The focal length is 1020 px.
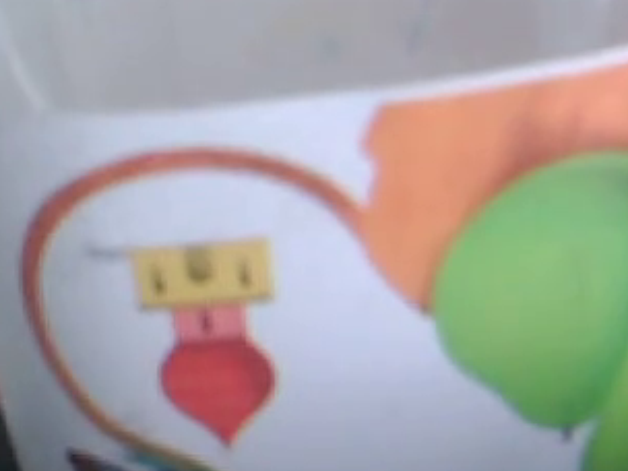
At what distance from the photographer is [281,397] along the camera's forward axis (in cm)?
7.2

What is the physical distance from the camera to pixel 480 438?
7.5 cm

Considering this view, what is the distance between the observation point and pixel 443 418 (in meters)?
0.074

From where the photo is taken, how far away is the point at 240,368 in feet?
0.235

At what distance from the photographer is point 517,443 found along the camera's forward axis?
2.98 inches

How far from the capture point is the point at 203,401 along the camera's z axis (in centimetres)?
7.3

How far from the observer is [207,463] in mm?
74
